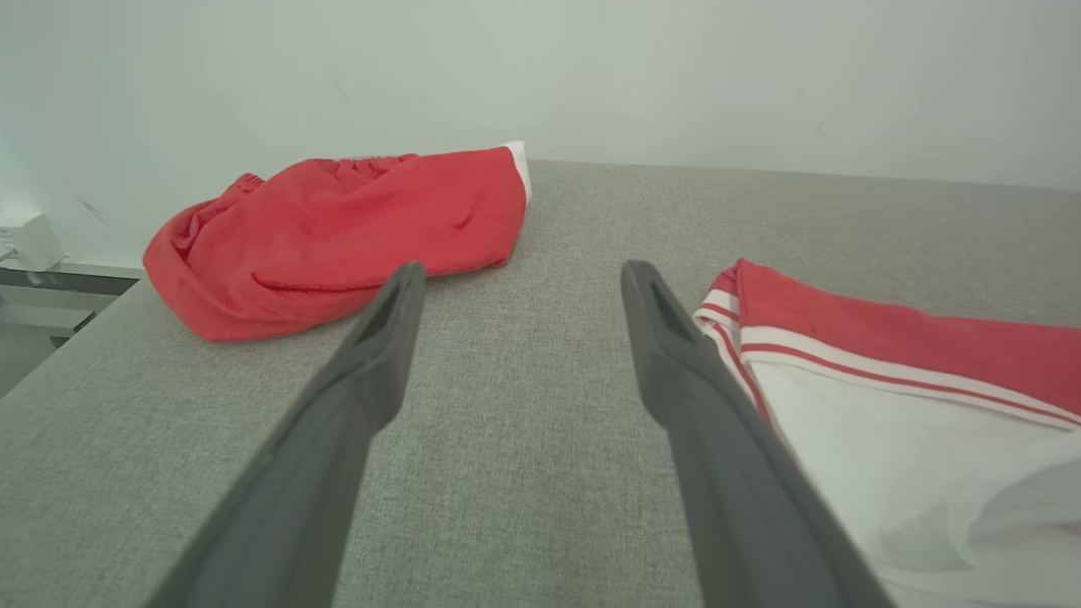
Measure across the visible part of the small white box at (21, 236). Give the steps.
Physical size ≈ 10.4 cm
Edges: (8, 211), (38, 270)
Size in the image = √((38 - 8)² + (270 - 211)²) = 66 px
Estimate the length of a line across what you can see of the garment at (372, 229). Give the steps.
Physical size ≈ 22.3 cm
Edges: (151, 281), (529, 193)
Size in the image = √((529 - 151)² + (281 - 193)²) = 388 px
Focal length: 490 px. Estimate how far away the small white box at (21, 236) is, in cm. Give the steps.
Depth = focal length × physical size / size in the image = 490 × 10.4 / 66 = 77.2 cm
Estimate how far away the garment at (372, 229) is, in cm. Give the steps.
Depth = focal length × physical size / size in the image = 490 × 22.3 / 388 = 28.2 cm
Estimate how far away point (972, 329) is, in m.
0.235
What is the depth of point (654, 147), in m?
0.600
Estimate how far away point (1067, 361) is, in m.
0.216
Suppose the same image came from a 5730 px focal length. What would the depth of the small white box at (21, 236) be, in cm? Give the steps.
Depth = focal length × physical size / size in the image = 5730 × 10.4 / 66 = 902.9 cm
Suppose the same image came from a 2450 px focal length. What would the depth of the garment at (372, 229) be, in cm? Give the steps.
Depth = focal length × physical size / size in the image = 2450 × 22.3 / 388 = 140.8 cm
